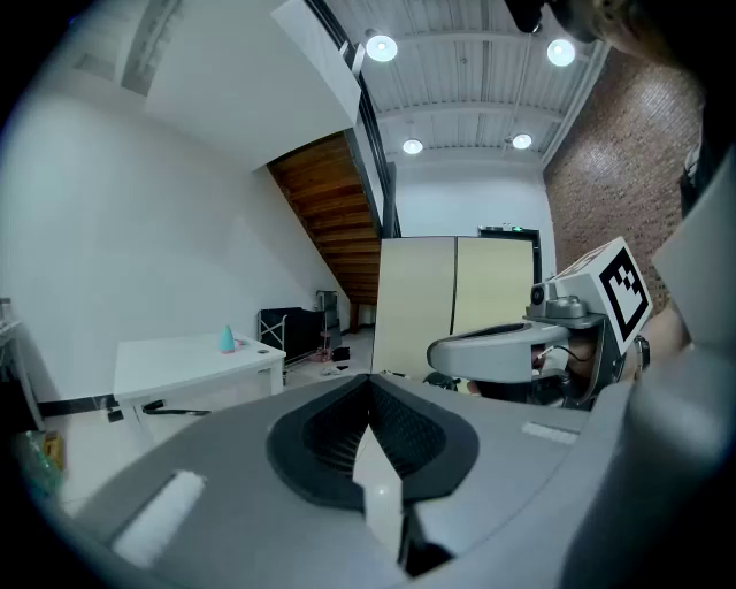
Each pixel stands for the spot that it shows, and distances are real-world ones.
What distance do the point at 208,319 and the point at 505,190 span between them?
6669 millimetres

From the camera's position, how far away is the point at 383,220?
236.6cm

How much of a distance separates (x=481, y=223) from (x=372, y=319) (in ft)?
13.278

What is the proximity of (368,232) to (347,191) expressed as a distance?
65.5cm

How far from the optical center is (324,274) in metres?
3.200

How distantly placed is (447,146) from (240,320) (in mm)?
6514

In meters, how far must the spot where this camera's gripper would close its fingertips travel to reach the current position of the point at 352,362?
2.635

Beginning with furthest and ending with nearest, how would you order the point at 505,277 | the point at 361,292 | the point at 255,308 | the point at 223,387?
1. the point at 361,292
2. the point at 255,308
3. the point at 505,277
4. the point at 223,387

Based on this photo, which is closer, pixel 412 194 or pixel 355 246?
pixel 355 246

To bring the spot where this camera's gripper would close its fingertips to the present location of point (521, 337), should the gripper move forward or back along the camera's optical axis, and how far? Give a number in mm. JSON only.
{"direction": "back", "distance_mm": 22}

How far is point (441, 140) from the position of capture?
3.894m

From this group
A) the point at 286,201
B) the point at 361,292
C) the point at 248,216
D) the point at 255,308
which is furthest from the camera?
the point at 361,292

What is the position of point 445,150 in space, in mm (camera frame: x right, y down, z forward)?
(2446, -4341, 4262)

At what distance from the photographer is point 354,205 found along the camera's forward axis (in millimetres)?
2058

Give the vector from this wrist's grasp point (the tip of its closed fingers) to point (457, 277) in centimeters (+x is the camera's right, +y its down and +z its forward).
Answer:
(93.2, -17.6, 157.8)

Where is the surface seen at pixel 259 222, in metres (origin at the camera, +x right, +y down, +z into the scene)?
(-1.316, -0.821, 1.853)

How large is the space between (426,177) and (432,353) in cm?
581.7

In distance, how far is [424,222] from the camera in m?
4.524

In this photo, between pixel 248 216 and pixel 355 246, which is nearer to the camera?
pixel 248 216

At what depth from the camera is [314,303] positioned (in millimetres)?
2980

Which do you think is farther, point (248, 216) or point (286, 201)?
point (286, 201)

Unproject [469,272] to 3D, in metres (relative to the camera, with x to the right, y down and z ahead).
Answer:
(1.064, -0.181, 1.640)

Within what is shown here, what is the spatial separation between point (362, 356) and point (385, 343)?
1030 mm

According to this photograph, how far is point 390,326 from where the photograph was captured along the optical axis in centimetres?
196.5

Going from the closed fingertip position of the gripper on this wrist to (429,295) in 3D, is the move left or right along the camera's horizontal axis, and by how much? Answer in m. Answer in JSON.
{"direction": "right", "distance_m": 0.662}

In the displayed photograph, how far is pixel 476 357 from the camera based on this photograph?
0.332 ft

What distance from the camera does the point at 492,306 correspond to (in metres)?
1.541
